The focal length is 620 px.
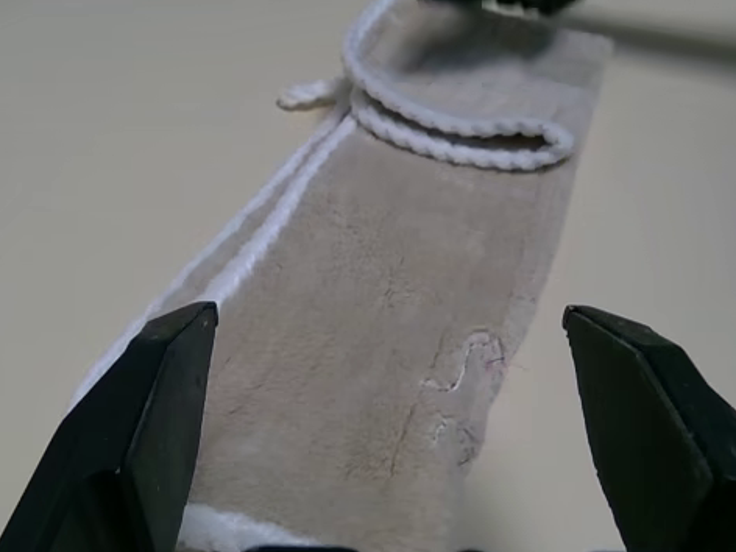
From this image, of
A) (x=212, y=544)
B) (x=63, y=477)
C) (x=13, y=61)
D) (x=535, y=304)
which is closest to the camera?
(x=63, y=477)

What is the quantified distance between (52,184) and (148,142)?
0.182 ft

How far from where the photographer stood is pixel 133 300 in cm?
24.5

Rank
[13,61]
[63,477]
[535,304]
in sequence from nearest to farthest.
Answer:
[63,477] < [535,304] < [13,61]

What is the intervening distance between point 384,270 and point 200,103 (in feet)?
0.577

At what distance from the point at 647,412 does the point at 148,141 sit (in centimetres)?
30.1

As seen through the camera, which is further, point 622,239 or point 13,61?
point 13,61

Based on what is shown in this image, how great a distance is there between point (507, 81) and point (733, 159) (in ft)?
0.427

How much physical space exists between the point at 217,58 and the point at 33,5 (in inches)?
7.26

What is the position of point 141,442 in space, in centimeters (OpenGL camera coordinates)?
(-2.9, -2.1, -7.8)

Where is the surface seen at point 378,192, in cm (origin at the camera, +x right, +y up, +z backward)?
(0.5, 4.0, -29.9)

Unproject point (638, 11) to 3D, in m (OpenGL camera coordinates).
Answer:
(0.209, 0.205, -0.483)

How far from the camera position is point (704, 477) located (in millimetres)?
77

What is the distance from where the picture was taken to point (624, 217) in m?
0.298

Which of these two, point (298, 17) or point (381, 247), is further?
point (298, 17)

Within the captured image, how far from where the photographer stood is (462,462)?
20.2cm

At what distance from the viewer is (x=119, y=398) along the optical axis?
8.3 cm

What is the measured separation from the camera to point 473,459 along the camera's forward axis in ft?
0.668

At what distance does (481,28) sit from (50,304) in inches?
12.77

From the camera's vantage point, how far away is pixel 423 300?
250mm

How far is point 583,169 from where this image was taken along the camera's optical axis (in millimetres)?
325

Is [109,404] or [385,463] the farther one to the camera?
[385,463]

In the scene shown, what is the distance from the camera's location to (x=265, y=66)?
396 mm
